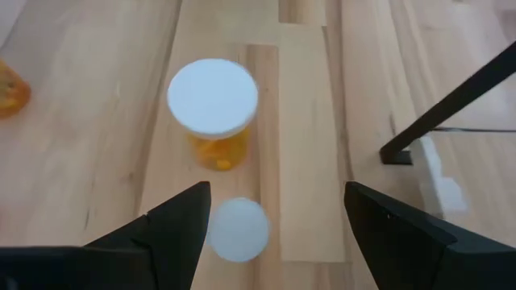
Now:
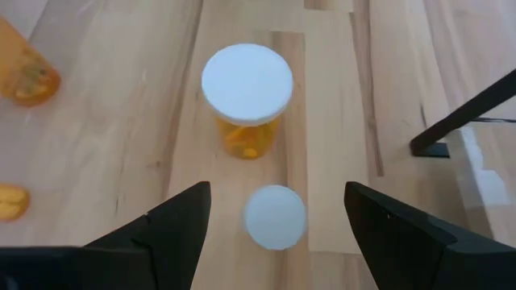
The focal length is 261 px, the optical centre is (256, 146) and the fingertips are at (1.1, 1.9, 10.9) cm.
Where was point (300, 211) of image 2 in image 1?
[264, 223]
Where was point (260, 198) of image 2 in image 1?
[226, 211]
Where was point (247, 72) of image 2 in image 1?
[213, 87]
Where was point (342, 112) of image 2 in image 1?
[314, 123]
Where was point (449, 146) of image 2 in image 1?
[412, 154]
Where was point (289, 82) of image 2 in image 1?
[254, 97]
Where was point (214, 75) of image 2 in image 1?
[180, 90]
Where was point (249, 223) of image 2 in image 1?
[214, 236]
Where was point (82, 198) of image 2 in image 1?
[52, 212]
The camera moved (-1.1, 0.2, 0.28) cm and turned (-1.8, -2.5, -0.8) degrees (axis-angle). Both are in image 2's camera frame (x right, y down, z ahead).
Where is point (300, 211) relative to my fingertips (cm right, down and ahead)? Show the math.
Match in image 1: (264, 223)
Lens distortion: small
With the camera's turn undone = (264, 223) rotated by (1.8, 2.5, 0.8) degrees = (274, 215)
Shift in x = 274 - 300 = -26 px
Pixels from centre = 274 - 256 = 18 px
Depth = (focal length * move right - pixels from centre * move ahead) / shift = (261 * (-1.1) - 18 * 0.28) / (-26) = (-287.1 - 5.04) / (-26) = -292.14 / (-26) = 11.2 cm
Right of the camera = (x - centre x) * depth / focal length = (300 - 256) * 11.2 / 261 = 1.9 cm
Down from the camera = (y - centre y) * depth / focal length = (211 - 146) * 11.2 / 261 = 2.8 cm
From the fingertips = (right, down, depth) - fingertips = (1.9, 2.8, 11.2) - (1.1, 1.9, 10.9) = (0.8, 0.9, 0.3) cm
Would closing now pinch that exact spot? yes
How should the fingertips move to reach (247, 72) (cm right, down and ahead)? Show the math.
Match in image 1: (213, 87)
Lens distortion: small
With the camera's turn undone = (213, 87) rotated by (1.8, 2.5, 0.8) degrees = (225, 78)
Shift in x = 225 - 247 = -22 px
Pixels from centre = 225 - 256 = -31 px
Depth = (focal length * move right - pixels from centre * move ahead) / shift = (261 * (-1.1) - (-31) * 0.28) / (-22) = (-287.1 - (-8.68)) / (-22) = -278.42 / (-22) = 12.7 cm
Right of the camera = (x - centre x) * depth / focal length = (247 - 256) * 12.7 / 261 = -0.4 cm
Down from the camera = (y - centre y) * depth / focal length = (72 - 146) * 12.7 / 261 = -3.6 cm
From the fingertips = (right, down, depth) - fingertips = (-0.4, -3.6, 12.7) - (1.1, 1.9, 10.9) = (-1.5, -5.5, 1.8) cm
Would closing now pinch that exact spot? no
